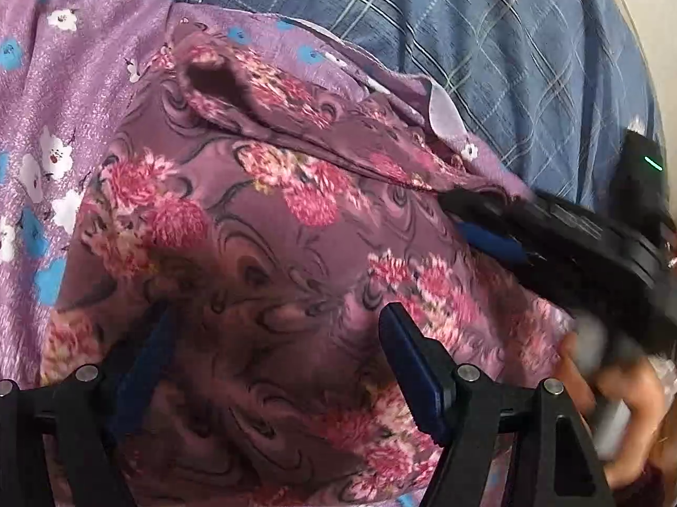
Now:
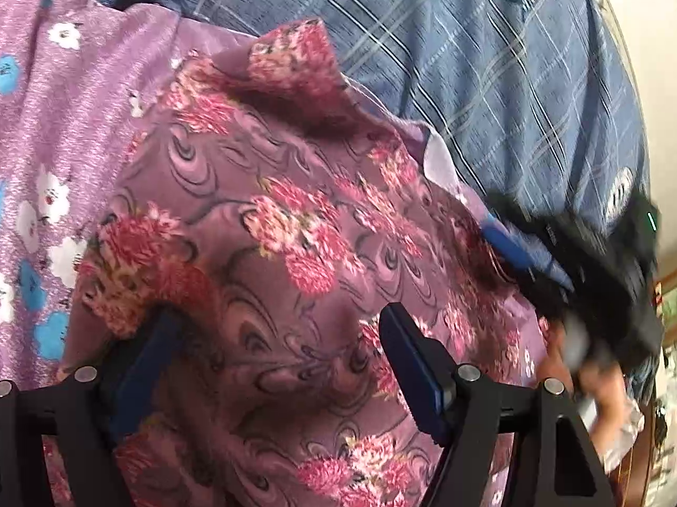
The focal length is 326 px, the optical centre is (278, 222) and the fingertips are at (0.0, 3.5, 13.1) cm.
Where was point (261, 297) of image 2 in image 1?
[260, 230]
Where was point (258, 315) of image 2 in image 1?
[258, 249]
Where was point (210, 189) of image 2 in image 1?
[203, 130]
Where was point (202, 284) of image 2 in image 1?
[198, 219]
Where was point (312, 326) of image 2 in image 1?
[317, 259]
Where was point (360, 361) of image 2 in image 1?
[374, 296]
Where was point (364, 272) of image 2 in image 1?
[369, 207]
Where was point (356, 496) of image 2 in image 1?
[384, 453]
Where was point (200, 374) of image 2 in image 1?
[200, 313]
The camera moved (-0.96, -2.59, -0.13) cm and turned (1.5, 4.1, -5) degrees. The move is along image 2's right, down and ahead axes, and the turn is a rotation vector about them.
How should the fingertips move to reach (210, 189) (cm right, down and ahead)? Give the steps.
In image 1: (203, 130)
Lens distortion: too large to triangulate
Estimated depth ≈ 13.2 cm
Right of the camera = (x − centre x) × depth / focal length = (210 − 278) × 13.2 / 326 = -2.8 cm
Down from the camera = (y − centre y) × depth / focal length = (189 − 222) × 13.2 / 326 = -1.3 cm
Offset = (right, down, depth) − fingertips = (-2.8, -1.3, 13.2) − (0.0, 3.5, 13.1) = (-2.8, -4.8, 0.1) cm
Between the fingers? no
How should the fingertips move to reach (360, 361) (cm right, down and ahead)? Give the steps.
In image 1: (374, 296)
Lens distortion: too large to triangulate
Estimated depth ≈ 13.9 cm
Right of the camera ≈ 3.8 cm
Down from the camera ≈ 6.5 cm
Offset = (right, down, depth) − fingertips = (3.8, 6.5, 13.9) − (0.0, 3.5, 13.1) = (3.8, 3.0, 0.8) cm
Between the fingers? no
